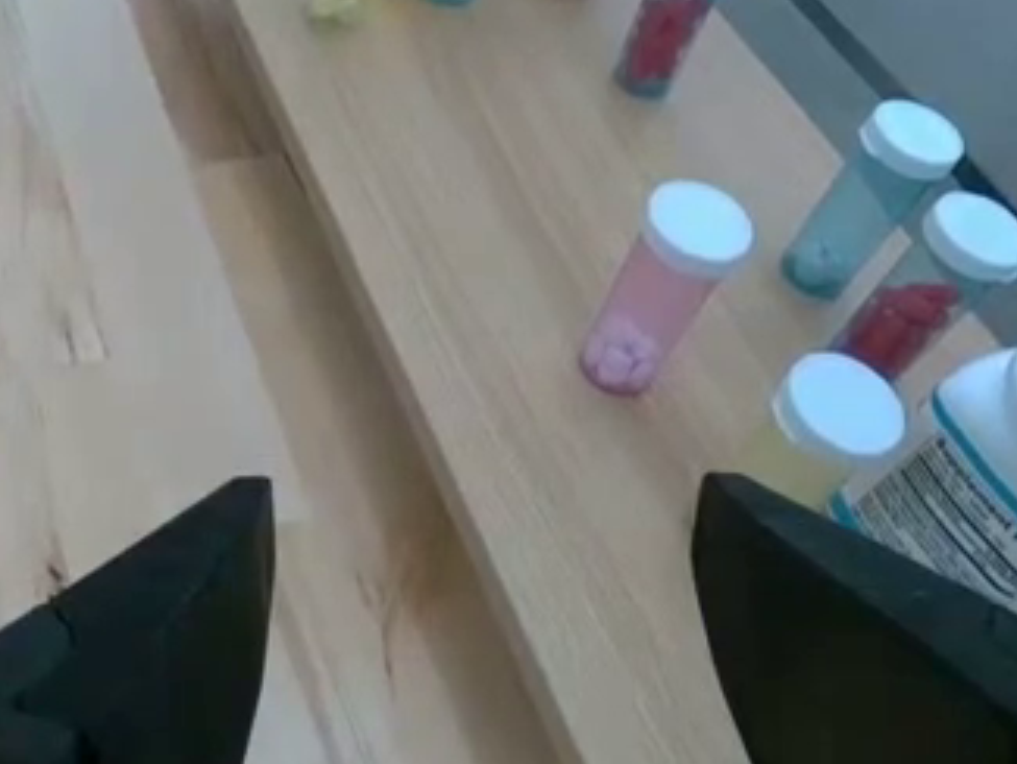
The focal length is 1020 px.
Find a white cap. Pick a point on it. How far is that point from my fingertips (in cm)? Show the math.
Where the fingertips would meet: pixel (494, 521), depth ≈ 10.9 cm
White cap: pixel (699, 233), depth ≈ 24.5 cm
Forward = object depth − fingertip depth = 24.5 − 10.9 = 13.6 cm
Right of the fingertips ≈ 6.3 cm
Down from the fingertips ≈ -4.6 cm
Distance = √(forward² + right² + down²) = √(13.6² + 6.3² + (-4.6)²) = 15.7 cm
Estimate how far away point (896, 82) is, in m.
2.063
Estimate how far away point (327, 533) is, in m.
0.298
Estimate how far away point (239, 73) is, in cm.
41.4
